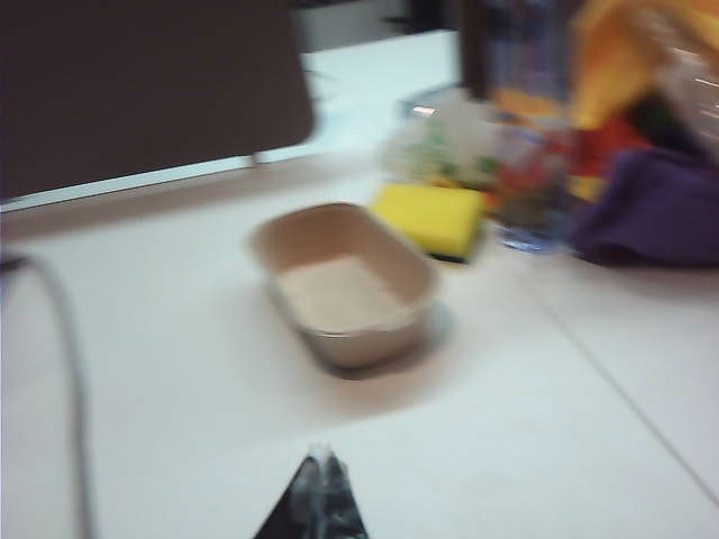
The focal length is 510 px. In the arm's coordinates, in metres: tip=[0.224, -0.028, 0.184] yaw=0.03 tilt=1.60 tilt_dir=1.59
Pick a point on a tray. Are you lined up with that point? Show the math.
Tray: pixel (343, 286)
Going straight down, the gripper lands: below the image
Error right in the image ≈ -0.044 m
Error up in the image ≈ 0.308 m
Image right, in the arm's axes = (cos(yaw), sin(yaw)) = (cos(0.03), sin(0.03)) = (1.000, 0.030)
Image up, in the arm's axes = (-sin(yaw), cos(yaw)) = (-0.030, 1.000)
Move = error right × image right + error up × image up = -0.044 × (1.000, 0.030) + 0.308 × (-0.030, 1.000) = (-0.053, 0.307) m
Goal = tip + move = (0.224, -0.028) + (-0.053, 0.307) = (0.171, 0.279) m
Distance to move = √((-0.053)² + 0.307²) = 0.312 m
Lined up (within 0.02 m)? 0.312 ≥ 0.02, so no
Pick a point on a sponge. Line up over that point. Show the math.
Sponge: pixel (429, 217)
Going straight down, the gripper lands: below the image
Error right in the image ≈ 0.039 m
Error up in the image ≈ 0.354 m
Image right, in the arm's axes = (cos(yaw), sin(yaw)) = (cos(0.03), sin(0.03)) = (1.000, 0.030)
Image up, in the arm's axes = (-sin(yaw), cos(yaw)) = (-0.030, 1.000)
Move = error right × image right + error up × image up = 0.039 × (1.000, 0.030) + 0.354 × (-0.030, 1.000) = (0.028, 0.355) m
Goal = tip + move = (0.224, -0.028) + (0.028, 0.355) = (0.252, 0.327) m
Distance to move = √(0.028² + 0.355²) = 0.356 m
Already lined up (within 0.02 m)? 0.356 ≥ 0.02, so no
